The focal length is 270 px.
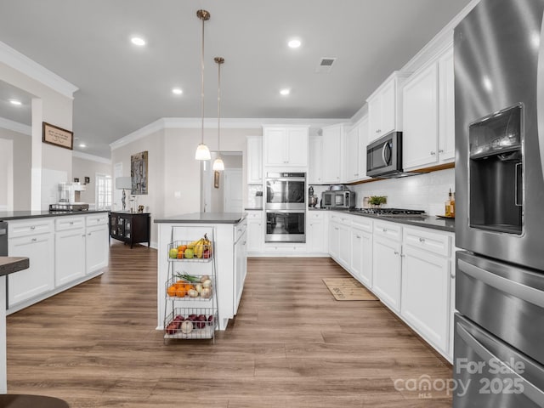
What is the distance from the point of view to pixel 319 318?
245cm

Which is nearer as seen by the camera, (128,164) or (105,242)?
(105,242)

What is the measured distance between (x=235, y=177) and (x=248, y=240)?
12.3 feet

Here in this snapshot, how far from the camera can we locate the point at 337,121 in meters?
5.69

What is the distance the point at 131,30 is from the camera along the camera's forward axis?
2.76m

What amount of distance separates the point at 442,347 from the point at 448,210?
48.9 inches

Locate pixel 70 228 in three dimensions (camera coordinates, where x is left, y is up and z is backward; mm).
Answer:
(2338, -281, -3098)

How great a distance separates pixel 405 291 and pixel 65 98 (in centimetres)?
521

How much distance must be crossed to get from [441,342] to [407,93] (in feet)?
7.63

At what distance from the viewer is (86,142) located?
26.1ft

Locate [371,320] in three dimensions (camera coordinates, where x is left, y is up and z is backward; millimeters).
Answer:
(-897, -1051, -2424)

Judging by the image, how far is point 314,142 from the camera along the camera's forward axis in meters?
5.44

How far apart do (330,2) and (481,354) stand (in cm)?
272

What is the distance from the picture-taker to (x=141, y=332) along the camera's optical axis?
217 centimetres

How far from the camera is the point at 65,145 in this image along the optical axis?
4.11m

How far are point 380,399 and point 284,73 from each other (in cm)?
364

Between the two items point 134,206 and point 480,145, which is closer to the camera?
point 480,145

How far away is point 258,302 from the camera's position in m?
2.82

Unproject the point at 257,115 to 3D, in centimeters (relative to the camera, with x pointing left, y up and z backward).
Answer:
(29, 181, -544)

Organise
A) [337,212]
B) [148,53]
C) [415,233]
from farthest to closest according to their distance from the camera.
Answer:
[337,212], [148,53], [415,233]

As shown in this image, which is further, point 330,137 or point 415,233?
point 330,137

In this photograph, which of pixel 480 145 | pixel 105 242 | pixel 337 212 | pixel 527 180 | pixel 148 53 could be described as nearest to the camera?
pixel 527 180

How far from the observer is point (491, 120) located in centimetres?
96
